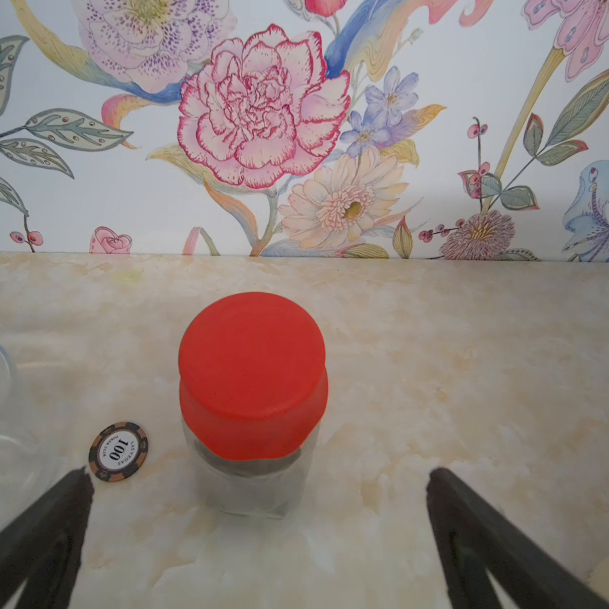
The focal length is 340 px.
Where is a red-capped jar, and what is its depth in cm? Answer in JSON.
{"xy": [254, 401], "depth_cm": 13.1}
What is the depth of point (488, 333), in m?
0.357
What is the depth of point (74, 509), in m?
0.086
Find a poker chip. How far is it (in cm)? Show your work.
Pixel: (119, 452)
Edge pixels: (97, 436), (139, 468)
Size in pixels = sqrt((139 - 97)^2 + (468 - 436)^2) = 53 px
Physical size ≈ 3.9 cm
Depth = focal length * physical size / size in pixels = 340 * 3.9 / 53 = 25.0 cm
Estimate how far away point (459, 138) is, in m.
0.345
